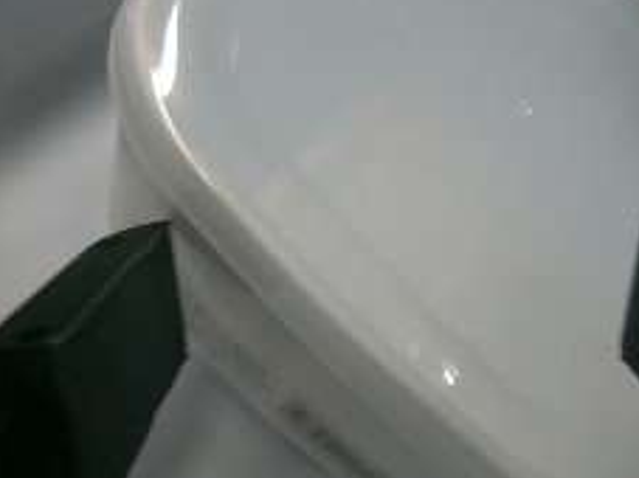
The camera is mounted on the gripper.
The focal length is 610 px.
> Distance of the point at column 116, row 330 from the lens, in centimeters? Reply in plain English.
The point at column 116, row 330 is at a depth of 8.1 centimeters.
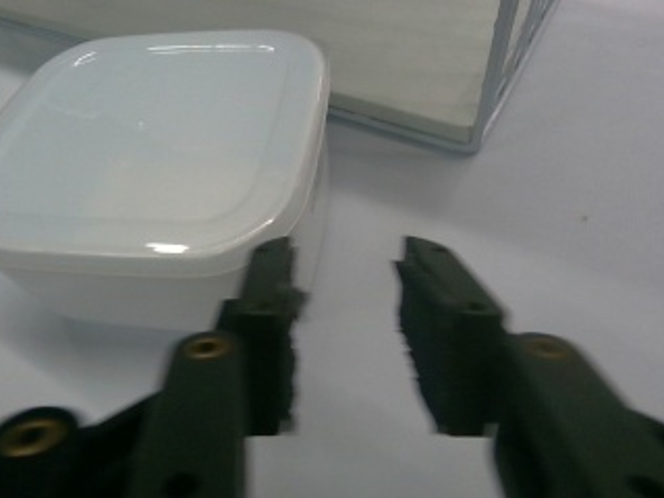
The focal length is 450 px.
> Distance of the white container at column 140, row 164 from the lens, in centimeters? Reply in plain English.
The white container at column 140, row 164 is at a depth of 14.6 centimeters.
